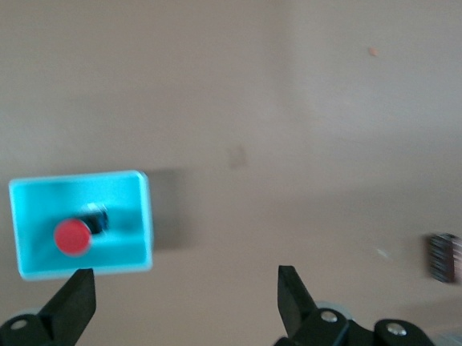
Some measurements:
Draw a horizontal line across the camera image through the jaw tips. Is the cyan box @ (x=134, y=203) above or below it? above
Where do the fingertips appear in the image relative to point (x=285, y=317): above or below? above
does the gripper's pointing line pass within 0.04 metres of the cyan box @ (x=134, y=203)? no
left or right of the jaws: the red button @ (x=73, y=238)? left
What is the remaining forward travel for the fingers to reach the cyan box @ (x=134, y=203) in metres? about 0.247 metres
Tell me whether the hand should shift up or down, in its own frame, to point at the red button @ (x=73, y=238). down
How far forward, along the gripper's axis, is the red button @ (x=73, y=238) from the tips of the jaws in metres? about 0.164 metres
